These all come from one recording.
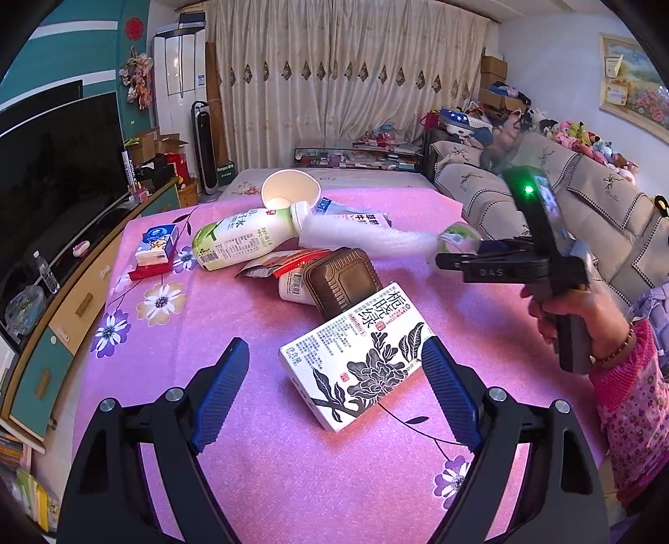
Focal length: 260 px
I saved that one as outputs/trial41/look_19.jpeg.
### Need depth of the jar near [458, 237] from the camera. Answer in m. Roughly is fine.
About 0.3 meters.

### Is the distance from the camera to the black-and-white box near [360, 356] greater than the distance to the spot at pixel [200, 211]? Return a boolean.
False

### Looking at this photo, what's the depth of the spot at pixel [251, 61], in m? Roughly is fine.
About 1.9 meters.

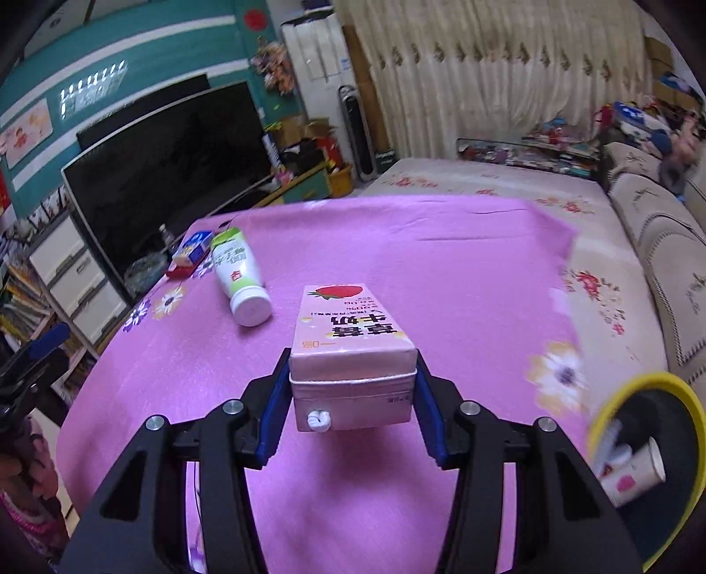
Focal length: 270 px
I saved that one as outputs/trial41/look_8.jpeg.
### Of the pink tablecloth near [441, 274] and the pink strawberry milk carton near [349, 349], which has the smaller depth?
The pink strawberry milk carton.

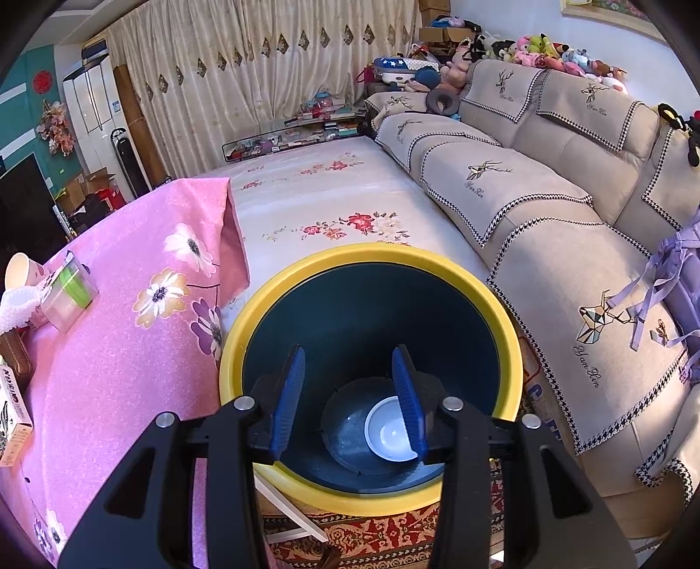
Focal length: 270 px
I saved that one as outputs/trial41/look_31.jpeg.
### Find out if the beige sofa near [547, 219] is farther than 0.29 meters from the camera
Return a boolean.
True

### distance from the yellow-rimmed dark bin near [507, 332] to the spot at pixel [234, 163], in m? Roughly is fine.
About 2.4 meters.

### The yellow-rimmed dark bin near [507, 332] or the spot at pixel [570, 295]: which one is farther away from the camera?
The spot at pixel [570, 295].

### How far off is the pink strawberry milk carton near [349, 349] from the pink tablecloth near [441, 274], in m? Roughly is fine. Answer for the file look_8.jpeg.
About 0.2 meters.

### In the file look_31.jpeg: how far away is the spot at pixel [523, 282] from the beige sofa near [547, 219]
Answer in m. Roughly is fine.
About 0.2 meters.

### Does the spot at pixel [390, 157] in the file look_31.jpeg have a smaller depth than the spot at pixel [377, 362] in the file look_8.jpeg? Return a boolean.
False

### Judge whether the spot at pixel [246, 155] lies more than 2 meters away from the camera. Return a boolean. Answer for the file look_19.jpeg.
True

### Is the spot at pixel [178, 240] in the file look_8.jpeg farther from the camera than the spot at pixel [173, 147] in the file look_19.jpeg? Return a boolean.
False

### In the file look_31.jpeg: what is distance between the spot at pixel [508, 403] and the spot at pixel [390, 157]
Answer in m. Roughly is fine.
About 1.8 meters.

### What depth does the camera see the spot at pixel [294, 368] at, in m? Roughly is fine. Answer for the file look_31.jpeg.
About 0.1 meters.

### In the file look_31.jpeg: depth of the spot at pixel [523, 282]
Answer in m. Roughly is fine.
About 0.6 meters.

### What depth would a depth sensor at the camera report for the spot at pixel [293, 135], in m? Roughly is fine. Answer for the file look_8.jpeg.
About 1.9 meters.

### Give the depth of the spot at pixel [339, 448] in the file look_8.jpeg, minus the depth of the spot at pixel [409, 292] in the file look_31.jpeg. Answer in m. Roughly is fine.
-0.1 meters.

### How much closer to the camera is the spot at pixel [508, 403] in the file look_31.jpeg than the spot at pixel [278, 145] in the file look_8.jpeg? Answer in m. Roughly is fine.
1.7 meters.

